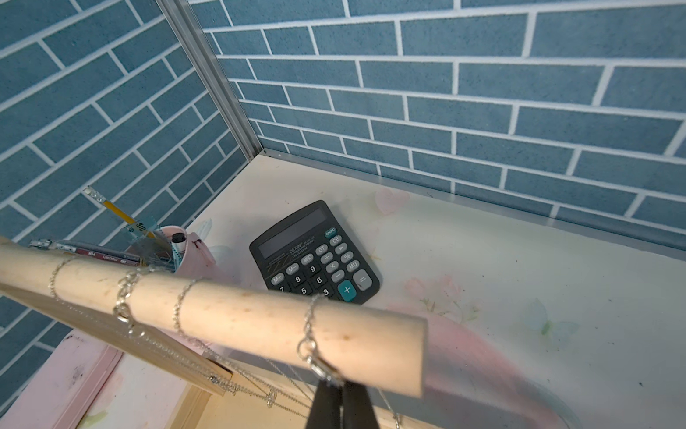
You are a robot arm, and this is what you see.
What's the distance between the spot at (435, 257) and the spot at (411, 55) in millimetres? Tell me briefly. It's about 223 millimetres.
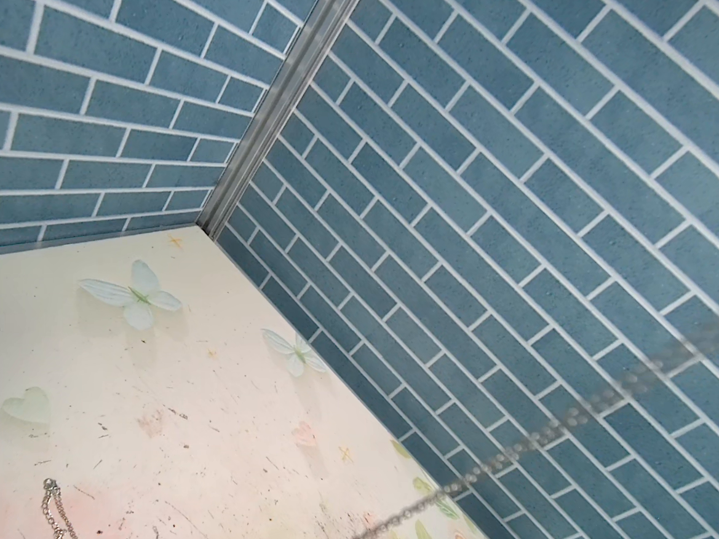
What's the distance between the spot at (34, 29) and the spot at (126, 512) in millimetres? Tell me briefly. It's about 347 millimetres.
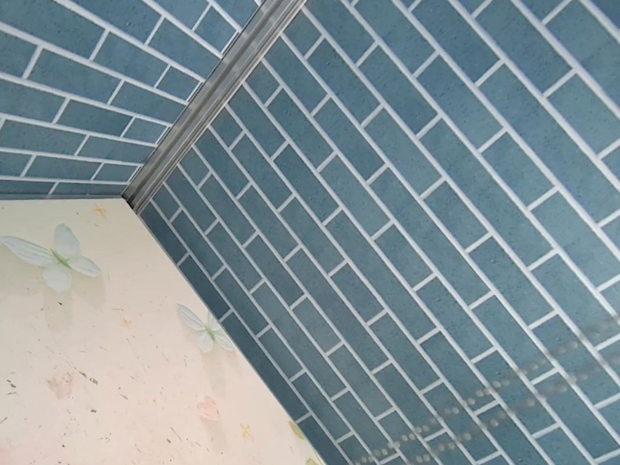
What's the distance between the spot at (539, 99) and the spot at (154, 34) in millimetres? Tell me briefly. It's about 465 millimetres.
